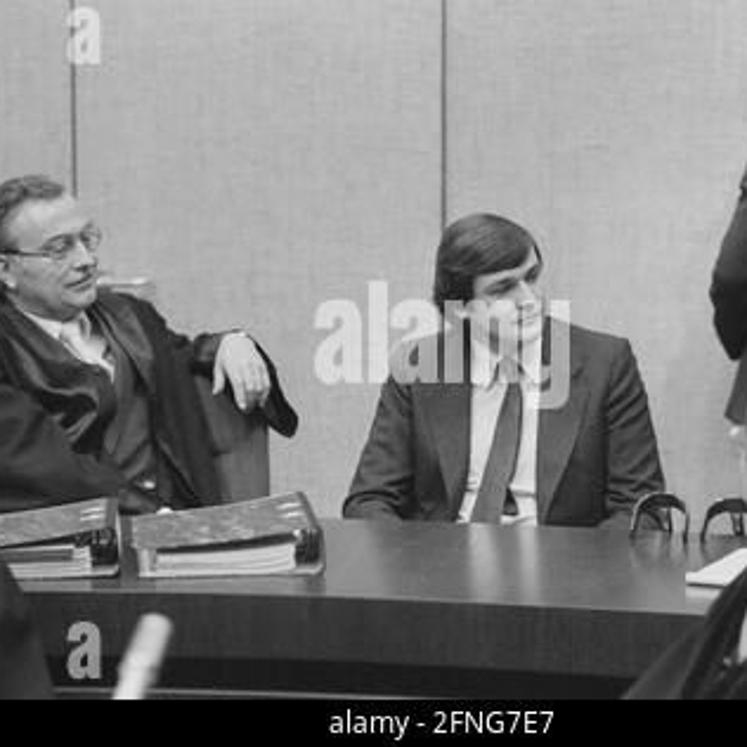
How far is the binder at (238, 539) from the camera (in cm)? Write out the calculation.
Opposite edges: (135, 559), (321, 530)
Real size across the view ≈ 28.5 cm
Apparent size = √((321 - 135)² + (559 - 530)²) = 188 px
Focal length ≈ 3130 px
Depth = focal length × real size / apparent size = 3130 × 28.5 / 188 = 474.5 cm
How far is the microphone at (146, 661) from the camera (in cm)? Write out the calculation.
Opposite edges: (158, 613), (127, 700)
Real size across the view ≈ 9.1 cm
Apparent size = √((158 - 127)² + (700 - 613)²) = 92 px
Depth = focal length × real size / apparent size = 3130 × 9.1 / 92 = 309.6 cm
